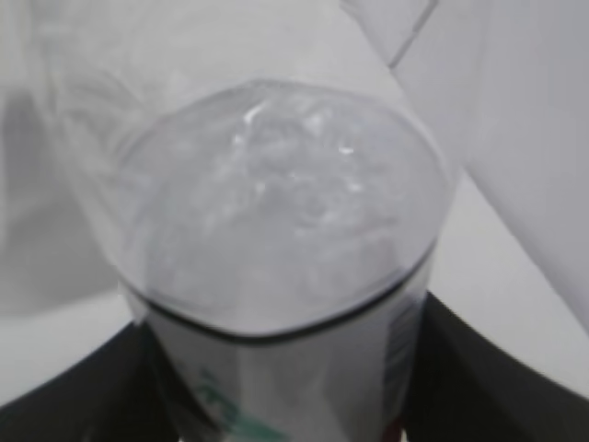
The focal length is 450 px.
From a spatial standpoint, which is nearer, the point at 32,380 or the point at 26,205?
the point at 32,380

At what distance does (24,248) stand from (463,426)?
237 mm

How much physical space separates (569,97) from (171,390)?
0.315 m

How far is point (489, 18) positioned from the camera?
1.108 ft

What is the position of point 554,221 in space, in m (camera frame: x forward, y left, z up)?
(0.339, -0.192, -0.013)

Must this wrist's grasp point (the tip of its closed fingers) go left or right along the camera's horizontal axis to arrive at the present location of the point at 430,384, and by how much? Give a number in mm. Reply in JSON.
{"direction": "right", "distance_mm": 26}

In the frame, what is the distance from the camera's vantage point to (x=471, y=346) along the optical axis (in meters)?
0.082

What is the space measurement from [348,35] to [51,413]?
41.8 cm

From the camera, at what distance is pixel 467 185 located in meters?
0.353

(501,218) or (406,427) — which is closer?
(406,427)

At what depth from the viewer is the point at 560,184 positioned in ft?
1.073

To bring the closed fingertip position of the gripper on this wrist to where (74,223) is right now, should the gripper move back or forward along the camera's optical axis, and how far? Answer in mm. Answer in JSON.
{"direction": "forward", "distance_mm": 130}

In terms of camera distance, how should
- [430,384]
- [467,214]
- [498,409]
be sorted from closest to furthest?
[498,409], [430,384], [467,214]

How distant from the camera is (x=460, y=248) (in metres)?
0.318

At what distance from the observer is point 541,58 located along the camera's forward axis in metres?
0.312

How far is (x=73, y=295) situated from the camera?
231mm

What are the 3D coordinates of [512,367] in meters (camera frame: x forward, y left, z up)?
(0.075, -0.036, -0.027)

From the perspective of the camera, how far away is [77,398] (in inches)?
2.66

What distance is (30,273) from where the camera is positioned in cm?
23.1

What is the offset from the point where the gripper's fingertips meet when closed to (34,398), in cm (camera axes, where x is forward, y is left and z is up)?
(-5.3, 3.8, -0.4)

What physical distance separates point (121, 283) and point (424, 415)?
7.48 inches

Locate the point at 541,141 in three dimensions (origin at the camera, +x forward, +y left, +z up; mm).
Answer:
(329, -177, 45)

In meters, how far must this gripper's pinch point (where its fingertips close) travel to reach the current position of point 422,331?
0.042

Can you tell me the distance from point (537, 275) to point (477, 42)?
18.1cm

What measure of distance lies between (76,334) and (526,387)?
21.3cm

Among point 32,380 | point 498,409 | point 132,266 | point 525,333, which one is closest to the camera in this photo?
point 498,409
